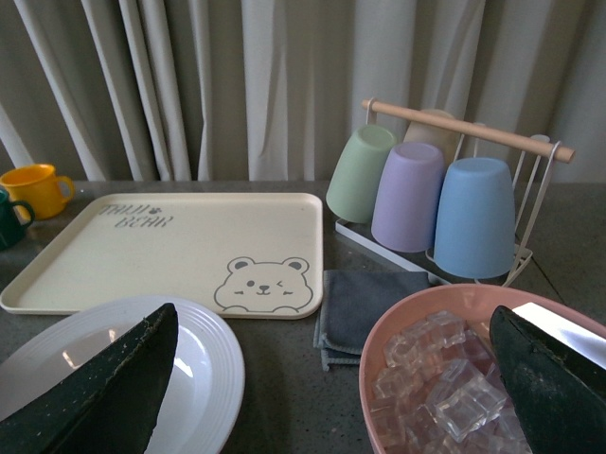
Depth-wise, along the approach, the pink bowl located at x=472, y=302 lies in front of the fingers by 16.0cm.
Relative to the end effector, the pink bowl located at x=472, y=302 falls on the right.
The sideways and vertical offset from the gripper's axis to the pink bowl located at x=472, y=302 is 12.8cm to the right and 13.2cm down.
